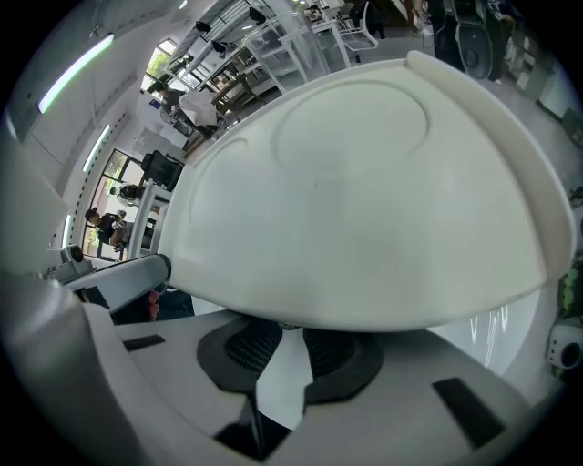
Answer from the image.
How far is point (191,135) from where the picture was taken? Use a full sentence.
Looking through the camera, point (191,135) is about 3349 millimeters away.

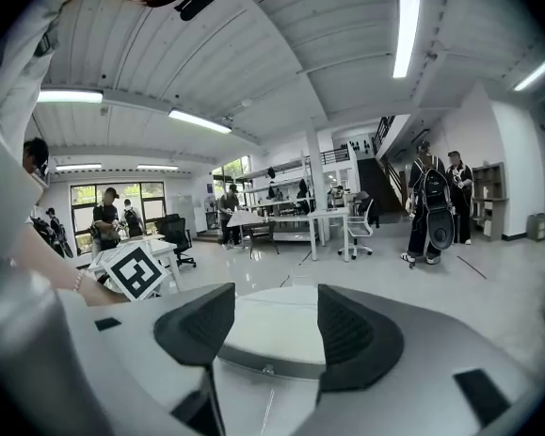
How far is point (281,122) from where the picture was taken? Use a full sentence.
Looking through the camera, point (281,122) is about 2895 millimeters away.

